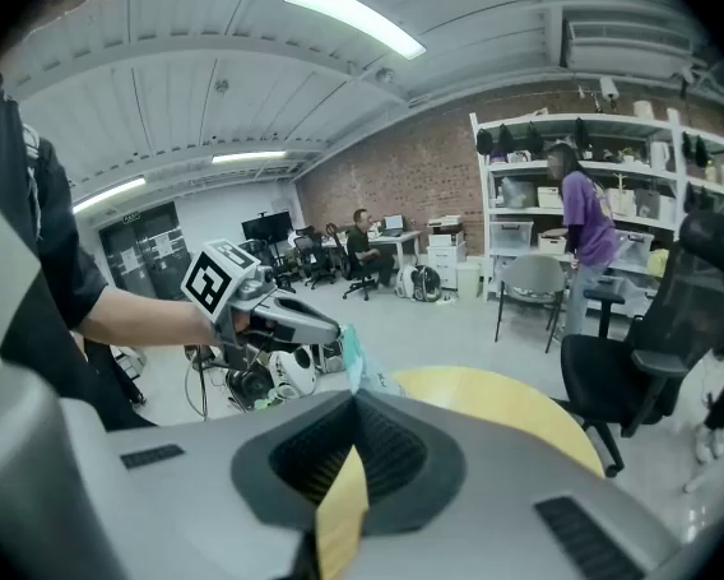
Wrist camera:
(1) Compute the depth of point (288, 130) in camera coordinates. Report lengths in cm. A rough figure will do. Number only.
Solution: 266
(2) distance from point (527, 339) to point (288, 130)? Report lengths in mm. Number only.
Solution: 4383
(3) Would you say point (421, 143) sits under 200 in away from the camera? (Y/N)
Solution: Y
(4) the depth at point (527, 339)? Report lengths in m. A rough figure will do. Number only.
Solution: 1.37
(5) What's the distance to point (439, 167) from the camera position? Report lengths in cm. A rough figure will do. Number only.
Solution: 242
